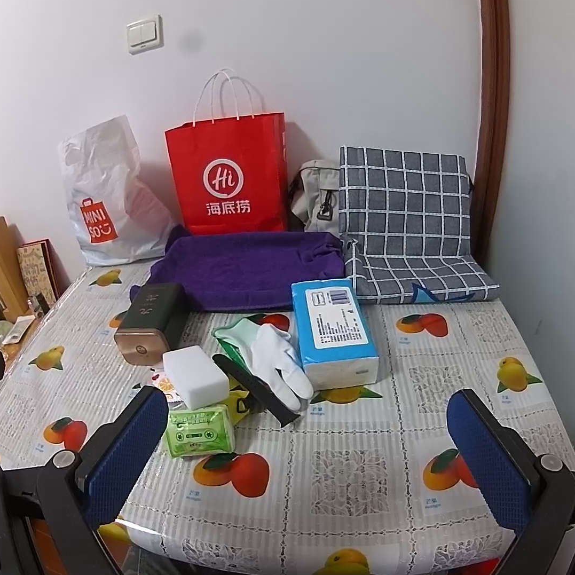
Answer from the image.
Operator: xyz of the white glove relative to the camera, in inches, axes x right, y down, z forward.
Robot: (-2.0, 2.7, 15.8)
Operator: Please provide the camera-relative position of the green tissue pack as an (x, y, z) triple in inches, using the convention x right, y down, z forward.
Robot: (-4.6, 5.6, 12.1)
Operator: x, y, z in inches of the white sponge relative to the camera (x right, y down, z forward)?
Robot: (-4.4, 3.6, 12.7)
